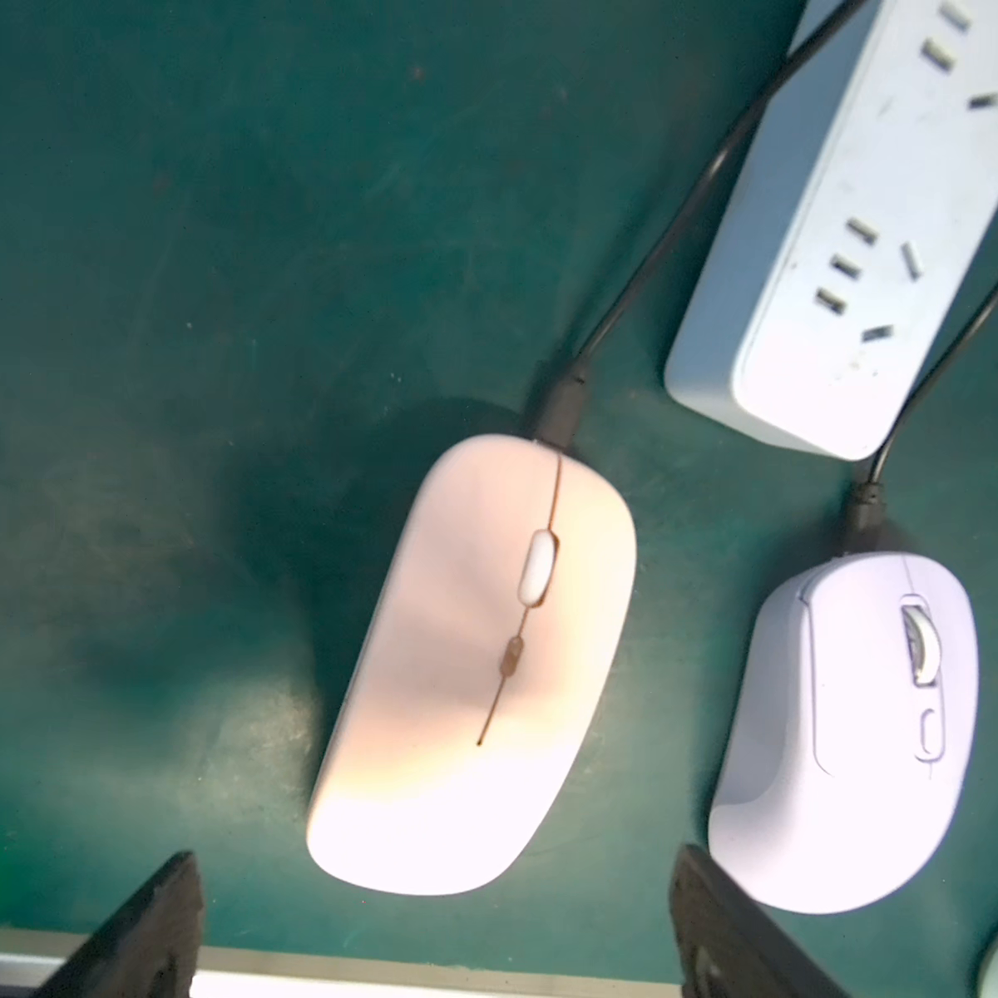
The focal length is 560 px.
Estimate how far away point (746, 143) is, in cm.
12.3
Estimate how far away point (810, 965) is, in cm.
6.8
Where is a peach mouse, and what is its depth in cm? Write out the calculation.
Location: (477, 674)
Edge pixels: (404, 894), (557, 451)
Size in the image = √((557 − 404)² + (894 − 451)²) = 469 px
True size ≈ 10.5 cm
Depth = focal length × true size / size in the image = 560 × 10.5 / 469 = 12.5 cm
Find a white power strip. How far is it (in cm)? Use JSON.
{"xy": [857, 214], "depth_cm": 10.6}
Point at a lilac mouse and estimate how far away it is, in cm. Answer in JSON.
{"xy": [847, 734], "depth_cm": 14.0}
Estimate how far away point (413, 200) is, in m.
0.115
